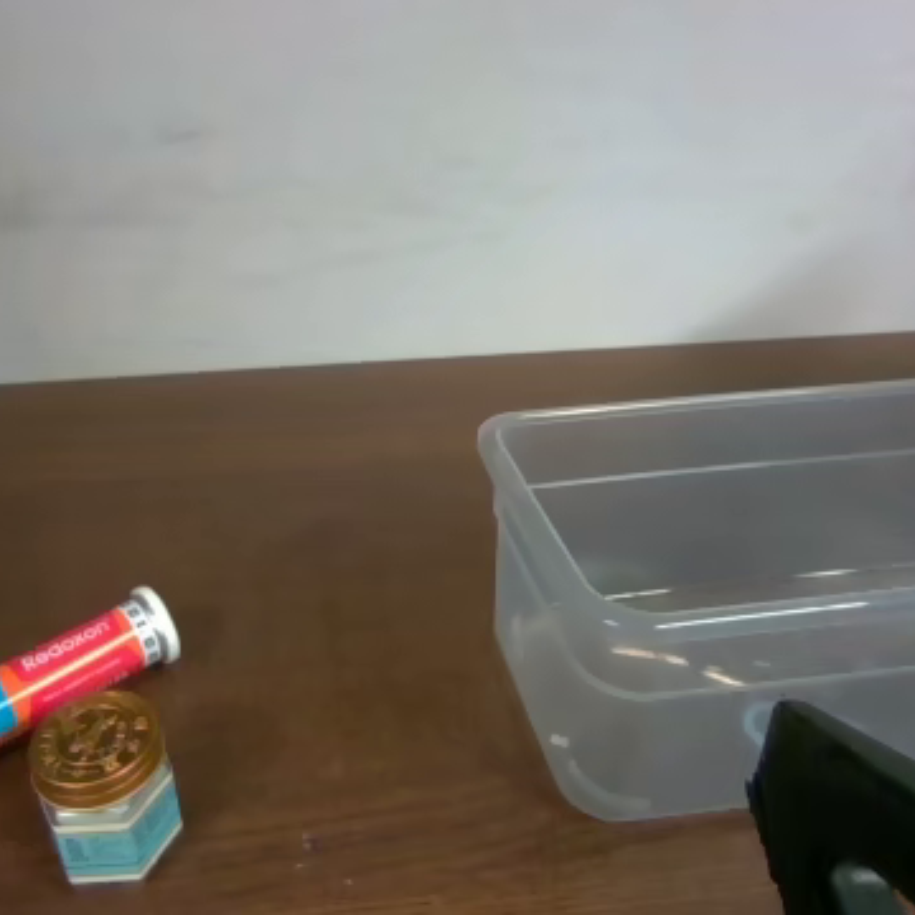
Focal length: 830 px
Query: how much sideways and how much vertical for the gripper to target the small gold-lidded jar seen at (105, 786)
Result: Roughly 0.076 m left and 0.121 m down.
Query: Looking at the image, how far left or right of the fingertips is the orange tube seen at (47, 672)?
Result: I'd say 0.121 m left.
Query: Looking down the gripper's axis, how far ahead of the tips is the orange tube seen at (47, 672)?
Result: Looks like 0.174 m.
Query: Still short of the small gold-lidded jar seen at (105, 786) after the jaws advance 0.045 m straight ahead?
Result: yes
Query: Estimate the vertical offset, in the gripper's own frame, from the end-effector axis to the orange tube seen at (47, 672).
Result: It's 0.138 m down in the gripper's frame.
